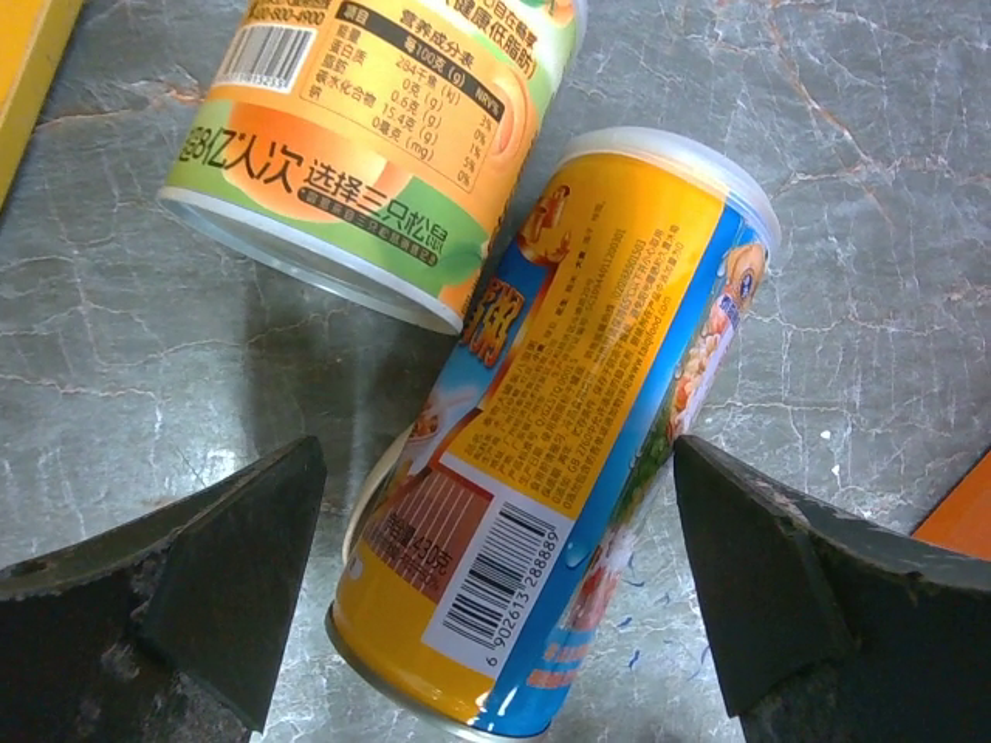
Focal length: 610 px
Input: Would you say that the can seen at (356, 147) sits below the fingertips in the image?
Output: No.
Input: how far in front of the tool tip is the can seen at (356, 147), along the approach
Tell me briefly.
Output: Around 2.4 centimeters to go.
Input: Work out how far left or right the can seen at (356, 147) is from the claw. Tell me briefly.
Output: Estimate: 2.5 centimeters to the left.
